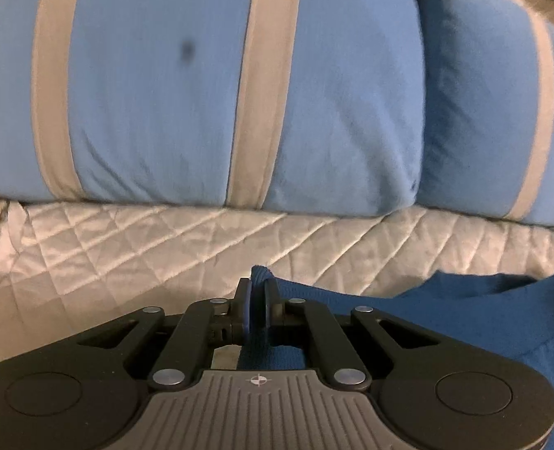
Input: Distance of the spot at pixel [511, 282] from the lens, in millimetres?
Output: 232 mm.
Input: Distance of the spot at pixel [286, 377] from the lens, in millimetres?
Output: 63 mm.
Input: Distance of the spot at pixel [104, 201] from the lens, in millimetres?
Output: 295 mm.
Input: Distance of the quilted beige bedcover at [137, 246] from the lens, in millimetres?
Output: 276 mm.
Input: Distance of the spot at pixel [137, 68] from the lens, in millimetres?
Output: 217 mm.
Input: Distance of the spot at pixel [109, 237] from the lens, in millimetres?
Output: 277 mm.
